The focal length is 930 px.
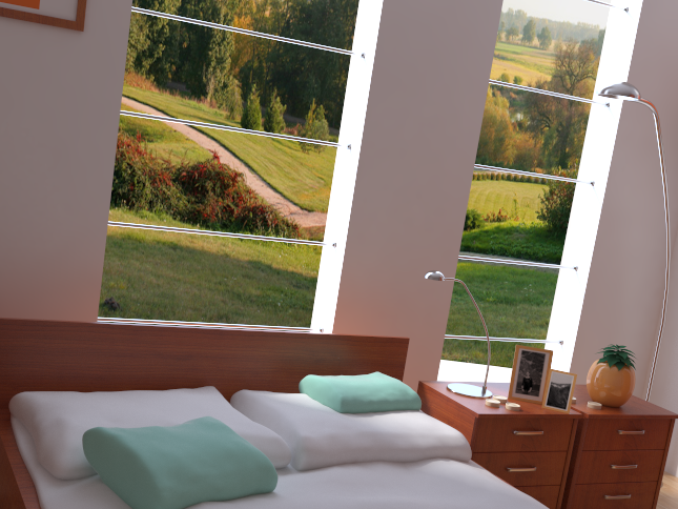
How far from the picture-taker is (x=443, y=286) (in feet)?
12.2

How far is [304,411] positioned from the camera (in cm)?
284

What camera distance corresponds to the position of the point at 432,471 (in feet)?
8.93

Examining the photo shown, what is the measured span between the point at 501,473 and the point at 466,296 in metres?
2.85

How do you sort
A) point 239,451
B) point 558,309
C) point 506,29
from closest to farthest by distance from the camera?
1. point 239,451
2. point 558,309
3. point 506,29

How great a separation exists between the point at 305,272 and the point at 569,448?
2709mm

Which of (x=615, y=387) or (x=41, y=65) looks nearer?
(x=41, y=65)

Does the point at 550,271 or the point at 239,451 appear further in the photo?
the point at 550,271

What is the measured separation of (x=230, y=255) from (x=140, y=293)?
576 millimetres

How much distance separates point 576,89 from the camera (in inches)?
229

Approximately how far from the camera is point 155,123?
17.1 feet

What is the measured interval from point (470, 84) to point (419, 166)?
372 mm

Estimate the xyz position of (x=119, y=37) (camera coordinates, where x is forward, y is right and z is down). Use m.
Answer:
(3.01, -0.70, -0.69)

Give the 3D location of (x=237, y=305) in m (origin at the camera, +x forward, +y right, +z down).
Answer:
(5.58, -0.61, 0.31)

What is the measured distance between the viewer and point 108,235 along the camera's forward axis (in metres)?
5.20

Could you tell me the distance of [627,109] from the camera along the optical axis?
157 inches

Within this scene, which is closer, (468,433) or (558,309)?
(468,433)

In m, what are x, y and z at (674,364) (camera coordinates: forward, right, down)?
(4.17, 1.50, 0.49)

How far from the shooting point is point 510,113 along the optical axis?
579 cm

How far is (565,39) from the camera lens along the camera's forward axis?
577 cm

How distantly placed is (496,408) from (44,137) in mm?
1714

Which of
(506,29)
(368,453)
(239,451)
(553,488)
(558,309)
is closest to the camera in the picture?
(239,451)

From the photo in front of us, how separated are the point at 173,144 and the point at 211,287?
0.86 meters
